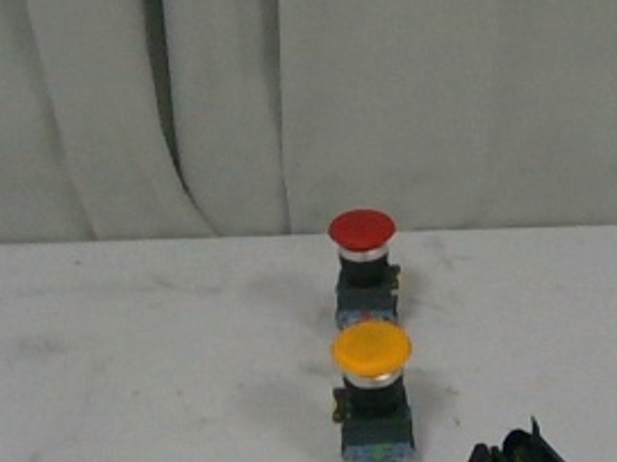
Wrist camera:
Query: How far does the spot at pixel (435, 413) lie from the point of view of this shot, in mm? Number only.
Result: 492
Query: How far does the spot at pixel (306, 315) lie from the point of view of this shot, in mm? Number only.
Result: 581
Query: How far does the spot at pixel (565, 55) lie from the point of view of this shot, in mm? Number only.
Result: 554
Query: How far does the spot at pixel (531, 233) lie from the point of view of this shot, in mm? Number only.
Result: 641
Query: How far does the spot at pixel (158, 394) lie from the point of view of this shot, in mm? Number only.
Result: 529
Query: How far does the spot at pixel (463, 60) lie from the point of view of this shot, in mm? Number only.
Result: 562
